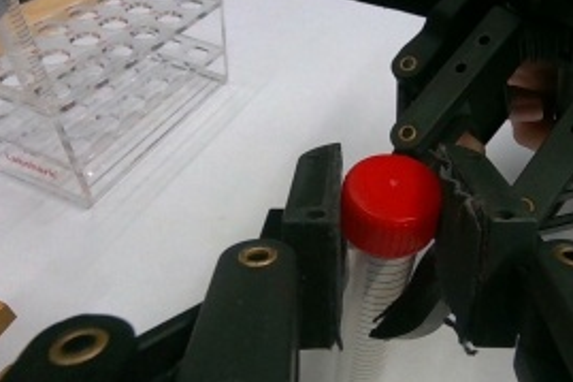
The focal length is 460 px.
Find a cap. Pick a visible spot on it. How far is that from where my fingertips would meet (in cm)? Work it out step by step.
Where the fingertips would meet: pixel (384, 200), depth: about 11.4 cm
Cap: pixel (390, 186), depth: about 9.7 cm
Ahead = object depth - fingertip depth = 9.7 - 11.4 = -1.7 cm
Right of the fingertips: about 0.0 cm
Down from the fingertips: about -0.4 cm
Straight-line distance = sqrt(ahead^2 + right^2 + down^2) = sqrt((-1.7)^2 + 0.0^2 + (-0.4)^2) = 1.7 cm
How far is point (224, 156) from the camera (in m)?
0.315
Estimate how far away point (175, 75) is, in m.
0.324
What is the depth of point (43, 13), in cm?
46.8
